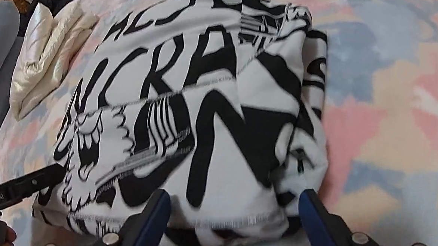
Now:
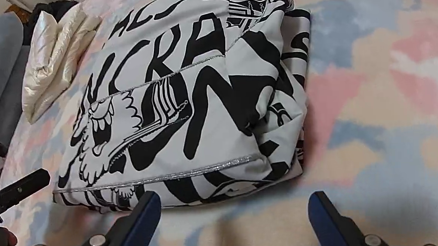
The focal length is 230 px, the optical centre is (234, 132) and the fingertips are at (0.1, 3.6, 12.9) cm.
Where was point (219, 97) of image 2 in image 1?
[230, 130]
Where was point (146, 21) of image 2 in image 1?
[145, 26]
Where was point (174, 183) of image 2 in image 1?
[173, 231]
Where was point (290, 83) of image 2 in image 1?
[310, 119]
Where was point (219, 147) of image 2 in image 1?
[232, 197]
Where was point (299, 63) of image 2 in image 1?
[317, 93]
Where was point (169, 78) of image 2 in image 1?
[169, 98]
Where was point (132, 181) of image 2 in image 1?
[121, 217]
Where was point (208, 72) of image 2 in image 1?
[215, 97]
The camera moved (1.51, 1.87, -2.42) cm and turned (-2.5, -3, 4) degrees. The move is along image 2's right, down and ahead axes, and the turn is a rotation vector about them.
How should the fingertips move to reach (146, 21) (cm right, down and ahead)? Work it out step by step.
In image 1: (145, 26)
Lens distortion: too large to triangulate
Estimated depth ≈ 27.3 cm
Right of the camera ≈ -12.2 cm
Down from the camera ≈ -15.4 cm
Offset = (right, down, depth) − fingertips = (-12.2, -15.4, 27.3) − (0.1, 3.6, 12.9) = (-12.3, -19.0, 14.4) cm
Between the fingers? no
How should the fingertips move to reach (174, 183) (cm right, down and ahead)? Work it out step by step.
In image 1: (173, 231)
Lens distortion: too large to triangulate
Estimated depth ≈ 15.3 cm
Right of the camera ≈ -4.2 cm
Down from the camera ≈ 3.5 cm
Offset = (right, down, depth) − fingertips = (-4.2, 3.5, 15.3) − (0.1, 3.6, 12.9) = (-4.3, -0.1, 2.4) cm
Between the fingers? no
